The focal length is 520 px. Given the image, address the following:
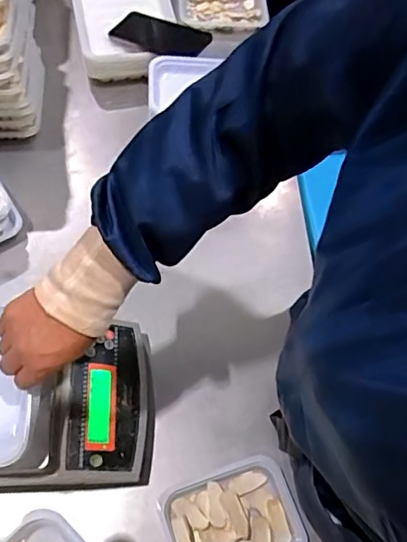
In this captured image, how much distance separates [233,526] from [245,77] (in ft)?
1.494

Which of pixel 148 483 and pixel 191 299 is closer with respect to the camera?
pixel 148 483

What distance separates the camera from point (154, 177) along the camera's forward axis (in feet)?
1.333

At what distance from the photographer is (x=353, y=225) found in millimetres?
294

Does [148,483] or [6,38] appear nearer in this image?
[148,483]

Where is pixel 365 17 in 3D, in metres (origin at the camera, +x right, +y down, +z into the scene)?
(0.096, -0.149, 0.318)

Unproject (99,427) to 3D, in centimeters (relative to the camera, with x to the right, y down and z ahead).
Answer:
(-11.6, 17.6, 56.6)

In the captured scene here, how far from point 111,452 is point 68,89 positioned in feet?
2.050

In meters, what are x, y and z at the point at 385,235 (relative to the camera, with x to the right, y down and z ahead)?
(0.093, -0.017, 0.267)

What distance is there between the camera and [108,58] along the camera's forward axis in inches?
34.47

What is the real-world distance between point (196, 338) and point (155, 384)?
83 mm

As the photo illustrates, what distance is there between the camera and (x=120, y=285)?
17.60 inches

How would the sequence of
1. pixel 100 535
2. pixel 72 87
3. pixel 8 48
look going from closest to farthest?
pixel 100 535, pixel 8 48, pixel 72 87

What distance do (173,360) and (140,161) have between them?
1.065 ft

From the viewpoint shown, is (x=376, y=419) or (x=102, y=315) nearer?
(x=376, y=419)

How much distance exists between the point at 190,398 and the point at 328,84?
430mm

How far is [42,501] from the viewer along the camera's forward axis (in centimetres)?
56.2

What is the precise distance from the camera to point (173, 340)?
0.684m

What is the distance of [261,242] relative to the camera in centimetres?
73.3

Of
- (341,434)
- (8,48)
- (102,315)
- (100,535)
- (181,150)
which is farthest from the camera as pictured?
(8,48)

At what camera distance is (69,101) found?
0.876 meters

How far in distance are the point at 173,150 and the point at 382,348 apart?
0.231 metres

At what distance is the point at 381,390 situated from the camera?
0.247 m
